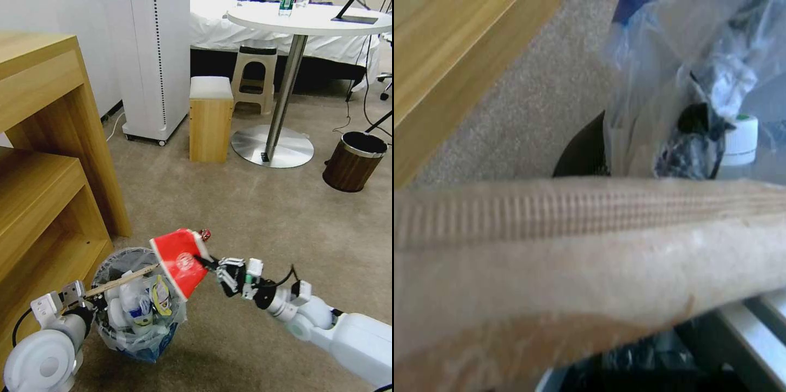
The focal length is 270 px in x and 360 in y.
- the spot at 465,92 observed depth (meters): 0.337
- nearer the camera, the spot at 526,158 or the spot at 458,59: spot at 458,59
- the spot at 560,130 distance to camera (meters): 0.407
